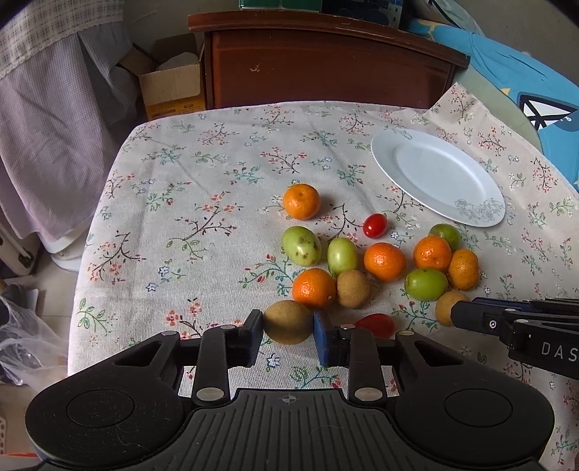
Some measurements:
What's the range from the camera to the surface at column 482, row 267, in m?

about 0.225 m

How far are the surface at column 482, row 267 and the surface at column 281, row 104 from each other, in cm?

about 36.7 cm

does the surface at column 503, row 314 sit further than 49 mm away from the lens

yes

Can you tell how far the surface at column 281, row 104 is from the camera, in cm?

about 39.1 cm

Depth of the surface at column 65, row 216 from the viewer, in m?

about 0.408 m

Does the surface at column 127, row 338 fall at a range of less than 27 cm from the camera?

yes

